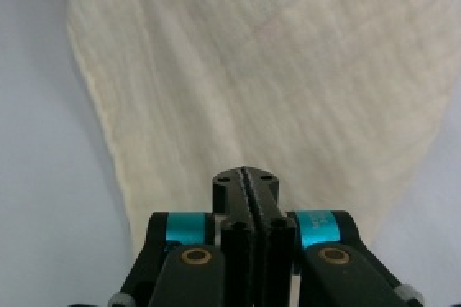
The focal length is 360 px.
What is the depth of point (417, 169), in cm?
13.6
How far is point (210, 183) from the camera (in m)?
0.140
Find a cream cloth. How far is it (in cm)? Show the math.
Location: (291, 82)
Endpoints: (100, 119), (440, 119)
Size in pixels = 440 − 100 = 340 px
Actual size ≈ 14.3 cm
Distance from the camera = focal length × actual size / size in pixels = 360 × 14.3 / 340 = 15.1 cm
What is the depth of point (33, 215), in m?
0.140
